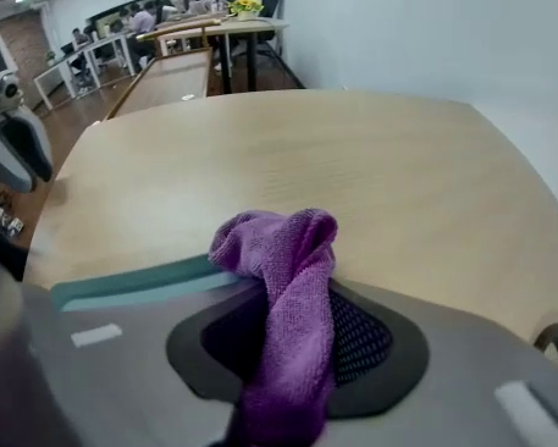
Q: Compute the depth difference, the point at (338, 227) minus the cloth at (280, 283). [centimetres] Digits only.
A: 6.6
Q: Does the point at (276, 171) appear deeper in the image than the point at (173, 254)?
A: yes
Q: What's the distance from my viewpoint to the point at (319, 188) (centimetres)? Digits only.
A: 18.2
Q: Tell me the distance from the camera to the point at (425, 222). [centimetres] Digits only.
A: 16.2
Q: what depth is the point at (366, 136) at
[centimetres] Digits only.
A: 22.6
